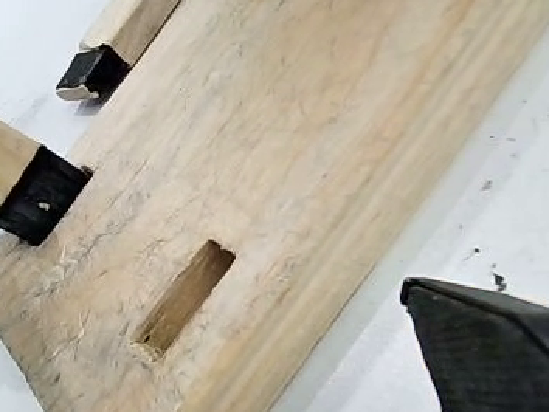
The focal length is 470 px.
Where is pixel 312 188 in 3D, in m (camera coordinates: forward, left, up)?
(0.129, -0.010, 0.004)

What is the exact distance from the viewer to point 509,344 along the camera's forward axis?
6.9 centimetres

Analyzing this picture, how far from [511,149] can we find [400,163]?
3.0 centimetres

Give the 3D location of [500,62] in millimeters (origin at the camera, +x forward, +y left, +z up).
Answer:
(144, -60, 38)

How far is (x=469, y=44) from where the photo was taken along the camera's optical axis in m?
0.136

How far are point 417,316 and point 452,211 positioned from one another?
50mm

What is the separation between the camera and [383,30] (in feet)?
0.491

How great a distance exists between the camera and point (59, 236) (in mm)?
179

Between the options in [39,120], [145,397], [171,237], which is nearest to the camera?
[145,397]

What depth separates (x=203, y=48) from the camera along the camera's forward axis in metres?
0.199

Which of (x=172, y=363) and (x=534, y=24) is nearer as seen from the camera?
(x=172, y=363)

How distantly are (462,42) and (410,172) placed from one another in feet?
0.116

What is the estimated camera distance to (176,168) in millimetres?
164

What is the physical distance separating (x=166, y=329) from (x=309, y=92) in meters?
0.083

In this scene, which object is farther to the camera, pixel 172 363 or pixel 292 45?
pixel 292 45

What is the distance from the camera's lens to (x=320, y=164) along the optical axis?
0.433 ft

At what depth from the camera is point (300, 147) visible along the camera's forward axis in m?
0.139

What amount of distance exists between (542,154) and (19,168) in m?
0.175

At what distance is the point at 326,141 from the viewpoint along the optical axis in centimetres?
13.6

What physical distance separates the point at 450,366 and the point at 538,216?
0.193 feet

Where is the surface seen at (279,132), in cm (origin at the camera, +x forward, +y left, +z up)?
(14.7, -0.1, 2.2)

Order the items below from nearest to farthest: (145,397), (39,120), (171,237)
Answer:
(145,397) < (171,237) < (39,120)

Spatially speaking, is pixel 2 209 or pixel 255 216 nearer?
pixel 255 216
